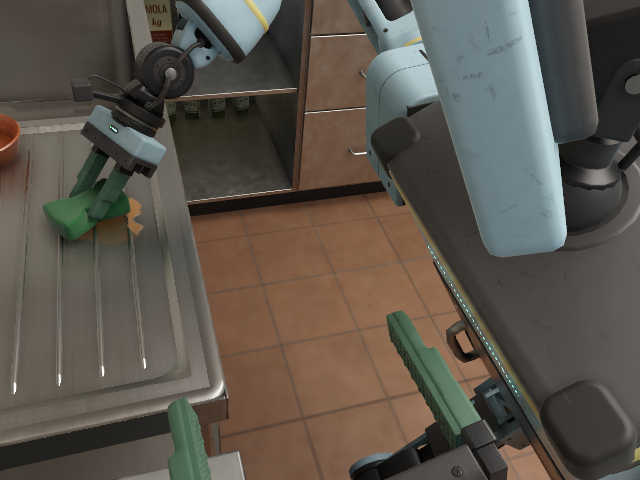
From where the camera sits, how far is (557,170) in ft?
0.944

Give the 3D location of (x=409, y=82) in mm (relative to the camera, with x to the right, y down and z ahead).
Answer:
(92, -161, 601)

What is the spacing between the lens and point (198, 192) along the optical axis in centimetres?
209.3

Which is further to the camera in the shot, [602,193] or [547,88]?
[602,193]

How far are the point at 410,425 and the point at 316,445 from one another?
27.1cm

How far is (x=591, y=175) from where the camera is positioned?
1.292 feet

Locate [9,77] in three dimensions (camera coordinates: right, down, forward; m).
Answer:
(-0.777, -0.407, 1.470)

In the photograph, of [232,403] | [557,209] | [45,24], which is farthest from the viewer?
[232,403]

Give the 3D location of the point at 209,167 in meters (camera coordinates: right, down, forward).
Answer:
(-0.414, -0.272, 2.203)

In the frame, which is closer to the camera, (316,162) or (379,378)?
(379,378)

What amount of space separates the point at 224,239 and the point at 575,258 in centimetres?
177.0

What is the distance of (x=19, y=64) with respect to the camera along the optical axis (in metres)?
1.457

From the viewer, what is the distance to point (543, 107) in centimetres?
24.8

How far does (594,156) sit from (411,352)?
20.0 cm

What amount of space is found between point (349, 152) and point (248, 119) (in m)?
0.583

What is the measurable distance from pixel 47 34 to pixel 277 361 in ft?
3.485

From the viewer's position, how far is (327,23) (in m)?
1.727

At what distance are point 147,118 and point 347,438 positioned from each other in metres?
1.110

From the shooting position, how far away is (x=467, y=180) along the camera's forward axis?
263mm

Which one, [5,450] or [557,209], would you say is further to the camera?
[5,450]

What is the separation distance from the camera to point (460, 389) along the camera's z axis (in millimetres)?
273

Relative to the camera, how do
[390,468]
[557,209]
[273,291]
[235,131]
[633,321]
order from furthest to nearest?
[235,131] > [273,291] > [390,468] > [633,321] > [557,209]

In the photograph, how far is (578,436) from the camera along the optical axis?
13.26 inches
